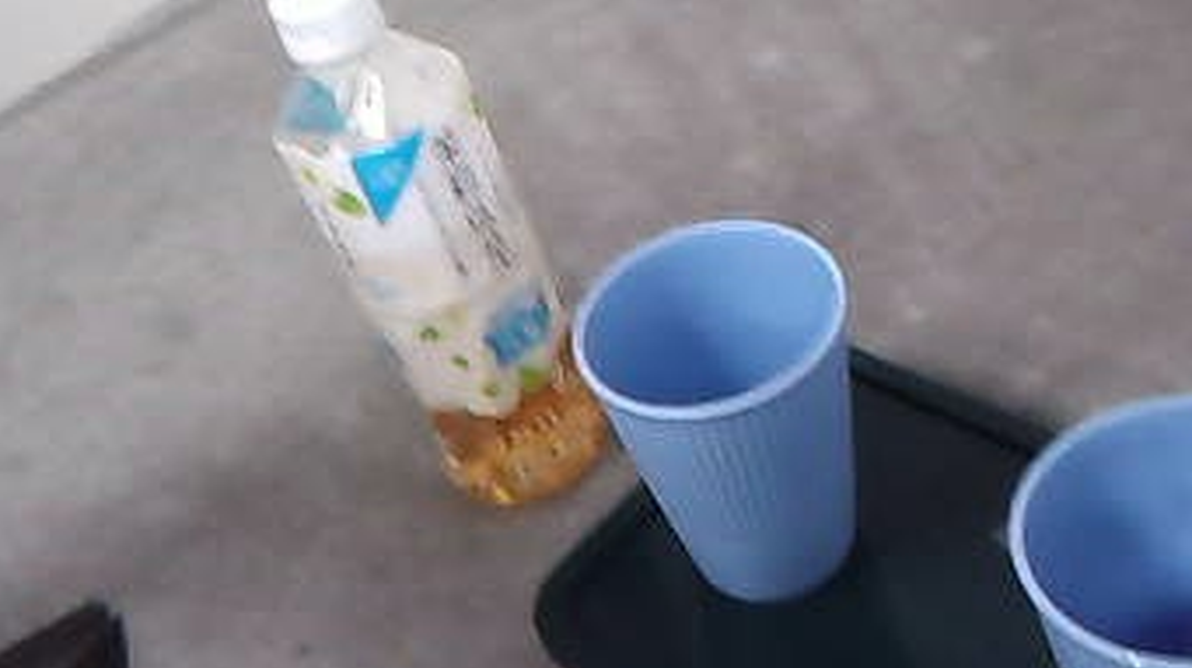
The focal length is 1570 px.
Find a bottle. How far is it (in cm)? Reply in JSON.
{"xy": [382, 134], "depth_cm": 48.2}
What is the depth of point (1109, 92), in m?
0.668
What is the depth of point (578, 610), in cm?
53.6
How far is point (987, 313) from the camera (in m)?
0.593
